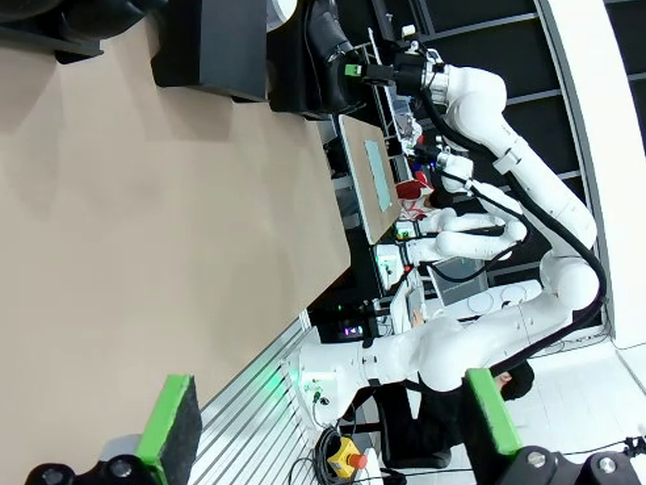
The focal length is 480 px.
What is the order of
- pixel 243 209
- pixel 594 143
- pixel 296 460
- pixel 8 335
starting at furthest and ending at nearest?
pixel 594 143, pixel 296 460, pixel 243 209, pixel 8 335

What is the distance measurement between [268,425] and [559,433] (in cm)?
311.3

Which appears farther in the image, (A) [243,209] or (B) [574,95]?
(B) [574,95]

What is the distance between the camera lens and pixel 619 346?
403.6 centimetres

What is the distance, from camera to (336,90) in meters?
1.009

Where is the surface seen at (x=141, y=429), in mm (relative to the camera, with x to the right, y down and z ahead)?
(-171, 173, 400)

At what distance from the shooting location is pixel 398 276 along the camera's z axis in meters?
2.362

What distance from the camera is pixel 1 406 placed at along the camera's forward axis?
268 millimetres

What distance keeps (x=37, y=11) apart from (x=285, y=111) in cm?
70.3

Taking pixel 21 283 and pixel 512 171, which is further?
pixel 512 171

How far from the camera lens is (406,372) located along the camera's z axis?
1.034m

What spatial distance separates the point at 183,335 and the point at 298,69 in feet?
1.969

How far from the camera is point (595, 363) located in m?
3.799

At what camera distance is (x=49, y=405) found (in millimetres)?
310

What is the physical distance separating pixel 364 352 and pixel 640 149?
157.09 inches

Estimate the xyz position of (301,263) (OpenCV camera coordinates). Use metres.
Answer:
(-0.041, 0.040, 0.905)

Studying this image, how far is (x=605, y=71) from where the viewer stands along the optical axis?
360.9cm

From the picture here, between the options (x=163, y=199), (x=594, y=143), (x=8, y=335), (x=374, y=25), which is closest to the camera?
(x=8, y=335)

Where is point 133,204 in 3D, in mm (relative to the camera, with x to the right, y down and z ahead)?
(-199, -40, 473)

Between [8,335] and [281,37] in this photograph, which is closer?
[8,335]

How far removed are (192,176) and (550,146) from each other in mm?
4433

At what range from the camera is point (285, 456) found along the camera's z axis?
941 mm

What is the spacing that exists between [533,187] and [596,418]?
3.186m
